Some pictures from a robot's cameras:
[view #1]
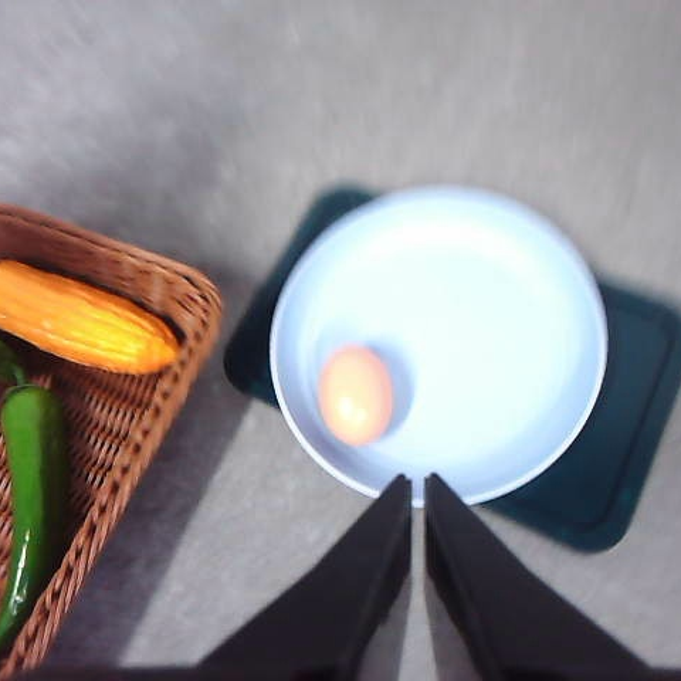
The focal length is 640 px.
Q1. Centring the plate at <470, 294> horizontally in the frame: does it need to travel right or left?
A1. Left

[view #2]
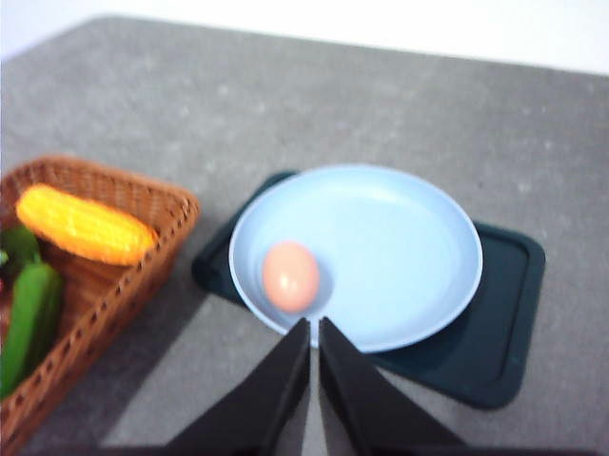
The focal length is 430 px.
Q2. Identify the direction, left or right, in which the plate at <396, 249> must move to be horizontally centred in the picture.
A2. Left

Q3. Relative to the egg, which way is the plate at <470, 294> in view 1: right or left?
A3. Right

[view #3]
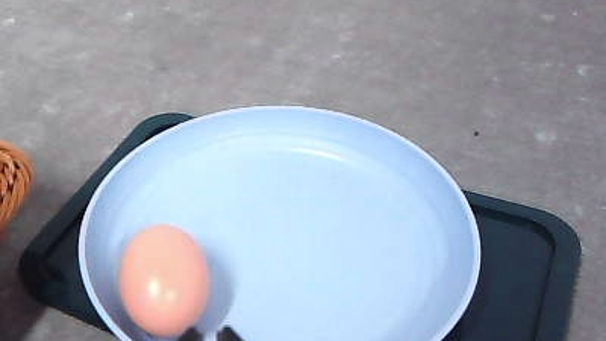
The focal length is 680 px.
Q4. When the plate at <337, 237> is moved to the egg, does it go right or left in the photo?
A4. Left

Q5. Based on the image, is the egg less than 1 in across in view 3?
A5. Nope

